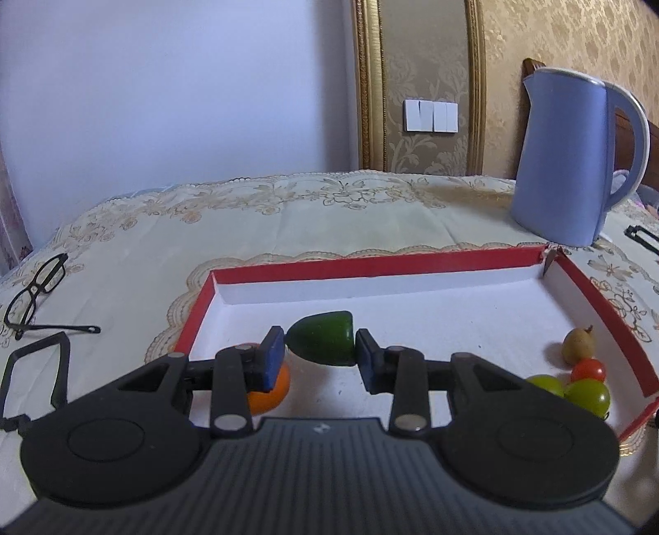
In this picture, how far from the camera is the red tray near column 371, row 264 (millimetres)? I'd estimate 235 mm.
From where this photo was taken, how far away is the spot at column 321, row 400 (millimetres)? It's roughly 166 mm from the lens.
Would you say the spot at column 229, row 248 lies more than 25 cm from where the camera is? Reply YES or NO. YES
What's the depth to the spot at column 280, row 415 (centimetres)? Somewhere near 15.7 cm.
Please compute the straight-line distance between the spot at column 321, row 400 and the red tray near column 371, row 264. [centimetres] It's about 11.2 cm.
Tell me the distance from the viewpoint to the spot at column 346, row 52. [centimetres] Somewhere near 68.6 cm.
